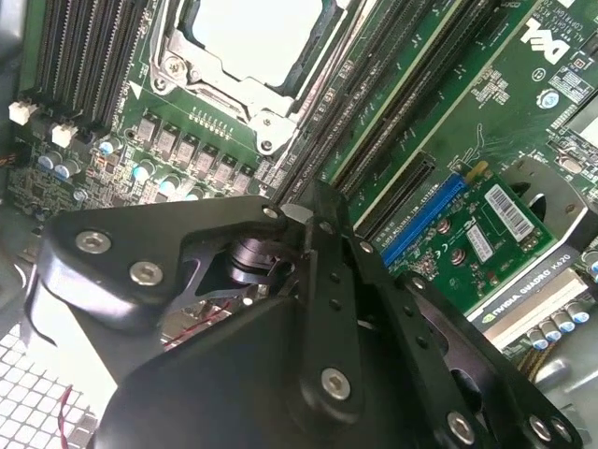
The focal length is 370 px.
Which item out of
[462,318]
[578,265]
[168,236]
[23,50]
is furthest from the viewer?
[578,265]

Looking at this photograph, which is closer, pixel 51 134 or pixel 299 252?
pixel 299 252

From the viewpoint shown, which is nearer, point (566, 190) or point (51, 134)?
point (566, 190)

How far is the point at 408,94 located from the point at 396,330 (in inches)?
4.31

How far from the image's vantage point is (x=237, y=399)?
0.062m

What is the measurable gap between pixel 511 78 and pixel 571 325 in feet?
0.479

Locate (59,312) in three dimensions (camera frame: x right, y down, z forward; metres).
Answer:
(-0.047, 0.018, 0.072)

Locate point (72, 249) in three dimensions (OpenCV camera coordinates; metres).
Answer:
(-0.043, 0.005, 0.071)

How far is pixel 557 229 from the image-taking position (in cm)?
11.5

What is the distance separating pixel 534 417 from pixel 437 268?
0.252ft

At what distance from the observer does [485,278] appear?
129mm

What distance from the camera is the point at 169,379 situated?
0.199 ft

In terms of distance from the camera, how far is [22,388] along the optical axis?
0.358m

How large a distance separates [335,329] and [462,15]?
5.16 inches

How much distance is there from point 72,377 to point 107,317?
0.70 inches

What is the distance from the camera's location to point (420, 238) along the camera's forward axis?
0.181m

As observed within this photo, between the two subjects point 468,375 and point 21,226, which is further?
point 21,226

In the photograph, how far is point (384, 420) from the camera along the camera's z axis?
69mm

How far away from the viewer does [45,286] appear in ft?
0.235

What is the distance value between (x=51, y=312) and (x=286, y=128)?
12.5 centimetres

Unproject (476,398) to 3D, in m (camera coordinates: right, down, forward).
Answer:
(0.047, 0.047, 0.096)

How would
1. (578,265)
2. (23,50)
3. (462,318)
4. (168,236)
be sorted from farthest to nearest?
(578,265) > (23,50) > (462,318) > (168,236)

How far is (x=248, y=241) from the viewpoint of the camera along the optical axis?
113 mm
